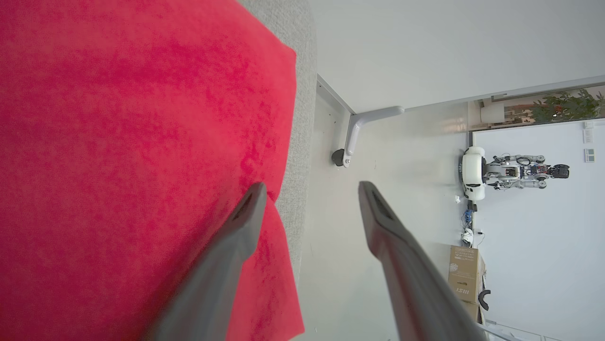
Determine whether point (450, 268) is positioned farther from the camera than point (368, 208). Return a boolean.
True
How far would I have to move to get from point (368, 208) to point (450, 268) in a straight line? Tell me briefly.
244.8 cm
